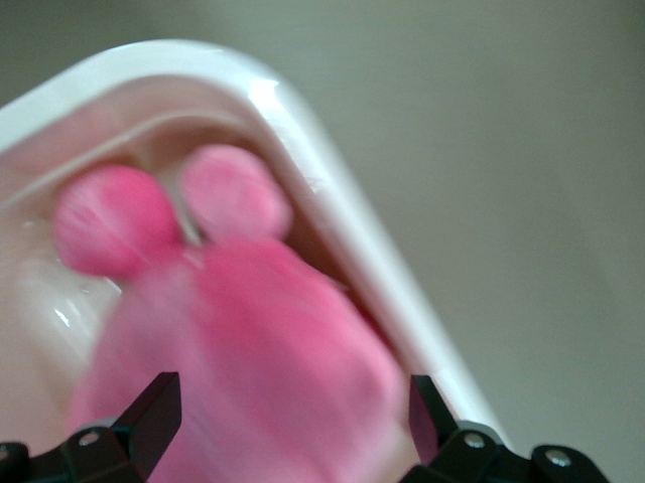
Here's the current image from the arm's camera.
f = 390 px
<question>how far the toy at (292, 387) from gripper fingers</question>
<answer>roughly 3.0 cm</answer>
